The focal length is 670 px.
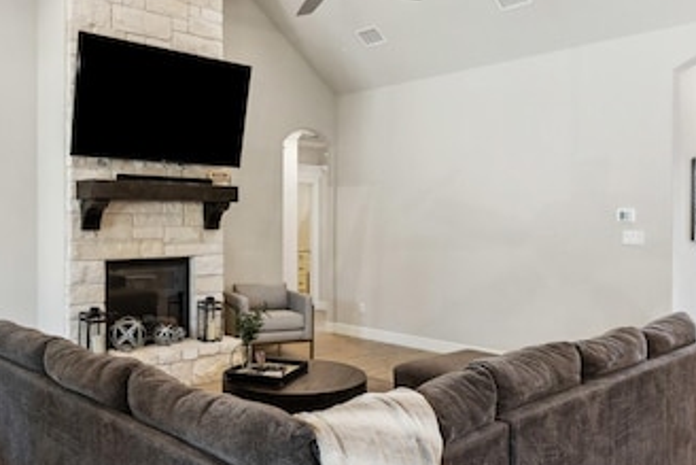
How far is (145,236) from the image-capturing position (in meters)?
5.32

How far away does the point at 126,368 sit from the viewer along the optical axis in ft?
7.55

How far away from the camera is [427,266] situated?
7.15 m

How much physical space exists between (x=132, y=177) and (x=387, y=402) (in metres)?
3.79

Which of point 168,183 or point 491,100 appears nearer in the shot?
point 168,183

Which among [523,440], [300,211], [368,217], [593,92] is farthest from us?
[300,211]

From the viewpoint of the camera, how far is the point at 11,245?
16.6 feet

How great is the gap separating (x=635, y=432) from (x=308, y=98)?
18.0ft

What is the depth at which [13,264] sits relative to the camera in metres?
5.08

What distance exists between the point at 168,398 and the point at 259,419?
0.42 meters

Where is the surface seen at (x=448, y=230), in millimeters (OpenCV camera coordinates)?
(995, -28, 6994)

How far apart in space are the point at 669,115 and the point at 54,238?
500cm

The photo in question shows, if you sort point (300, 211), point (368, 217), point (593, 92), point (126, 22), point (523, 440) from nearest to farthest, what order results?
point (523, 440) < point (126, 22) < point (593, 92) < point (368, 217) < point (300, 211)

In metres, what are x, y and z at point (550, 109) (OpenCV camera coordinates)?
(1.80, -1.12, 6.30)

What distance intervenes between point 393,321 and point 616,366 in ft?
15.0

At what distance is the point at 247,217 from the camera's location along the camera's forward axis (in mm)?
6994

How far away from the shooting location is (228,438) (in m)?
1.82

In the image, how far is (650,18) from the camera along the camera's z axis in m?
5.63

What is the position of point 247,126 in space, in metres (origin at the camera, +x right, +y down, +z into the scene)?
(-1.09, -1.13, 6.94)

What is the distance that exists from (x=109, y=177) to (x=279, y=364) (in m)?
2.06

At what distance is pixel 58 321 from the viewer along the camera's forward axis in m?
4.95

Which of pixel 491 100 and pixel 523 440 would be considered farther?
pixel 491 100
